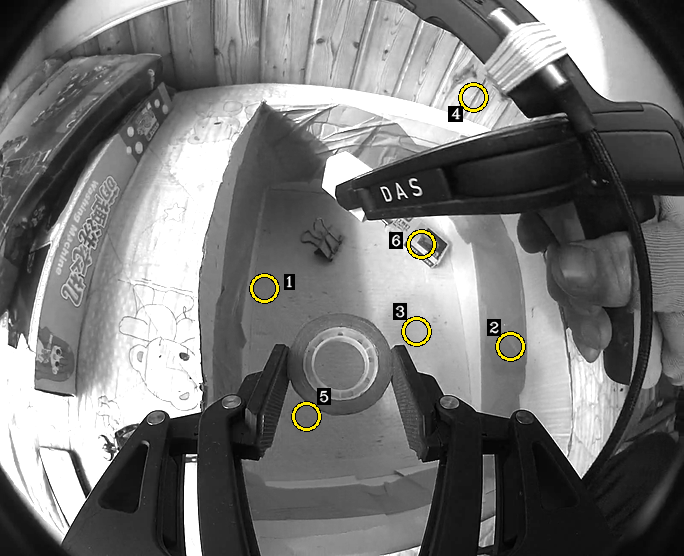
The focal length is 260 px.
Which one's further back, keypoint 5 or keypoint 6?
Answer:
keypoint 6
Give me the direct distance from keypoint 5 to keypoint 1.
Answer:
roughly 12.2 cm
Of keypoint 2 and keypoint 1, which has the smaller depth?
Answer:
keypoint 2
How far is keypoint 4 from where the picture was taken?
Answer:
roughly 42.0 cm
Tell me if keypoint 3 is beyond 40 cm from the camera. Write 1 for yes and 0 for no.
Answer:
0
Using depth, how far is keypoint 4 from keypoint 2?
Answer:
roughly 54.2 cm
